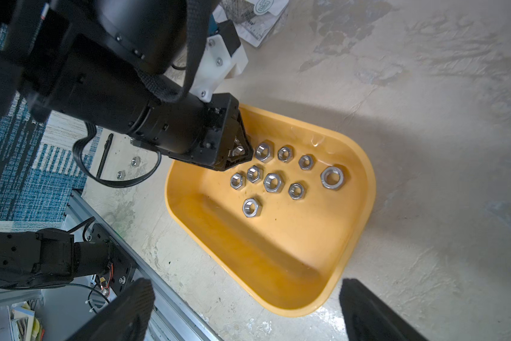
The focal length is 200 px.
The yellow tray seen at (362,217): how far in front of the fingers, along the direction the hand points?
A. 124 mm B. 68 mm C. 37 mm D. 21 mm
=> B
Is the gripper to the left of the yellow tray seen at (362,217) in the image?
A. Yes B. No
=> A
